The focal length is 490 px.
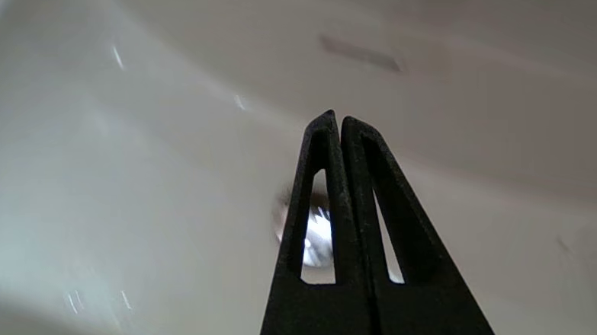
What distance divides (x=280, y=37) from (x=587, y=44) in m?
0.202

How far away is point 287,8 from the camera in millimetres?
339

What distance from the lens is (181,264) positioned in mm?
382

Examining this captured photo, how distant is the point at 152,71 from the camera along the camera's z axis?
464 mm

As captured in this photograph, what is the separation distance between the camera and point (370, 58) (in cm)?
31.9

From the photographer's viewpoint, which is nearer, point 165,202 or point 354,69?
point 354,69

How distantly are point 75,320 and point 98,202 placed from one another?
0.096 metres

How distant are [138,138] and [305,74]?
17.2cm

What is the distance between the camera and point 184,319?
0.364 meters

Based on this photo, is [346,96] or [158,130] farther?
[158,130]

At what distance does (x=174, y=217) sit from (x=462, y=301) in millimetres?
346

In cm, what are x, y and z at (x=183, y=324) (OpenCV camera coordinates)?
(-8.4, 11.5, 36.2)

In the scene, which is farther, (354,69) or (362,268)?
(354,69)

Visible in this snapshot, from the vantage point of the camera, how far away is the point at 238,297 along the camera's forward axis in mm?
361

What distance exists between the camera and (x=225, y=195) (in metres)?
0.395

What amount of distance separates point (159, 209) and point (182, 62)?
141 mm

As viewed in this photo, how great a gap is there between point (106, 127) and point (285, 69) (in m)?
0.185

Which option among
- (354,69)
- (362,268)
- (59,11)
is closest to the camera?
(362,268)

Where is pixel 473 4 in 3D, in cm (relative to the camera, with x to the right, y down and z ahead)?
(10.2, -9.5, 28.1)

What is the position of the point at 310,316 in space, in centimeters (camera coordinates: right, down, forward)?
(0.2, 2.3, 7.6)

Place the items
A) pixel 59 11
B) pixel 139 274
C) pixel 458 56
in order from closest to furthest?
pixel 458 56 → pixel 139 274 → pixel 59 11

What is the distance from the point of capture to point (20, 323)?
38.3 cm

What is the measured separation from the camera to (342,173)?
4.24 inches
